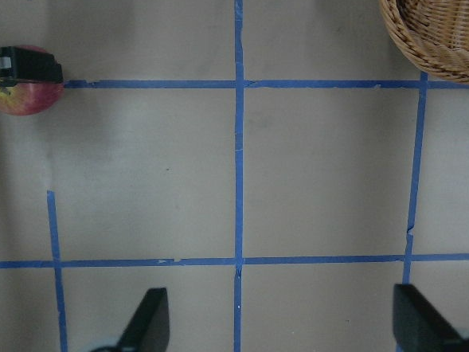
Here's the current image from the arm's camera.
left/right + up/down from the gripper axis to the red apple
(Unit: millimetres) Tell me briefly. Just 258 millimetres left and 98 millimetres up.
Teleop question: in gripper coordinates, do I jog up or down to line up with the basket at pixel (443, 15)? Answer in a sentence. Shift up.
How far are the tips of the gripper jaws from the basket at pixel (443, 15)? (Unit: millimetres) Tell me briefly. Estimated at 432 millimetres.
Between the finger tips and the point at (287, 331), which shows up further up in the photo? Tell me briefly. In the photo, the finger tips appear further up.
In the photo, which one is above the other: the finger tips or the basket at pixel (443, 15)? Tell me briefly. The basket at pixel (443, 15) appears above the finger tips in the photo.
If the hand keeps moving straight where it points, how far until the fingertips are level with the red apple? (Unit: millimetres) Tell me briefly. Around 253 millimetres to go.
